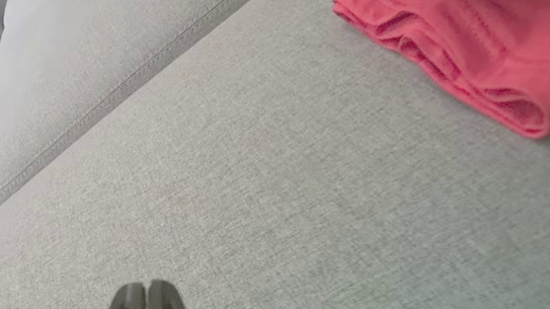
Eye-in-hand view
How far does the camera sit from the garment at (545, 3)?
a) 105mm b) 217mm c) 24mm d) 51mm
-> b
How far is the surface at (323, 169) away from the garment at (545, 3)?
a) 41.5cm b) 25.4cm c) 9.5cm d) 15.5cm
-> c
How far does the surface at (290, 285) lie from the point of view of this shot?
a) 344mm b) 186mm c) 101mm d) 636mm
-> b
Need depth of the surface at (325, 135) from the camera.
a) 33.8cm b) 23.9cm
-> b
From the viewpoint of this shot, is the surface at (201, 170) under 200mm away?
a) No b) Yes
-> a
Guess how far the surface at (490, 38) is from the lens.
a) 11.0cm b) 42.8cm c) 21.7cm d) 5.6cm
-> c
